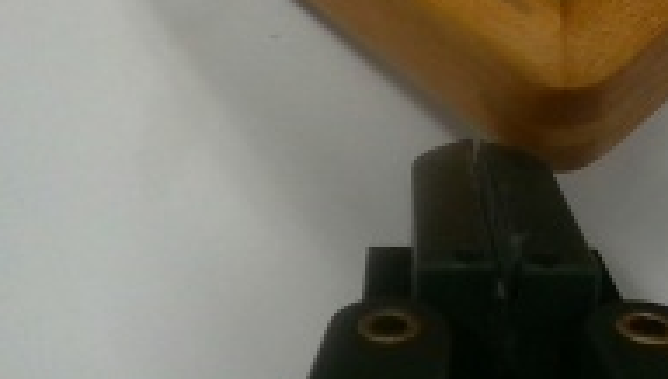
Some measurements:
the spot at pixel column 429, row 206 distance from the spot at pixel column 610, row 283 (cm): 2.2
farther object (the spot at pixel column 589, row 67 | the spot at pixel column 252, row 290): spot at pixel column 252, row 290
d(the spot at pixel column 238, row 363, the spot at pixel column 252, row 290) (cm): 1.3
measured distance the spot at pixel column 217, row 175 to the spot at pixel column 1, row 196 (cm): 4.1
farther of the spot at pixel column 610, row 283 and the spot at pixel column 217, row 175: spot at pixel column 217, row 175
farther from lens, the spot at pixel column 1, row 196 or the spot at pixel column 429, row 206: spot at pixel column 1, row 196
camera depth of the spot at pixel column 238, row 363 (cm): 13.4
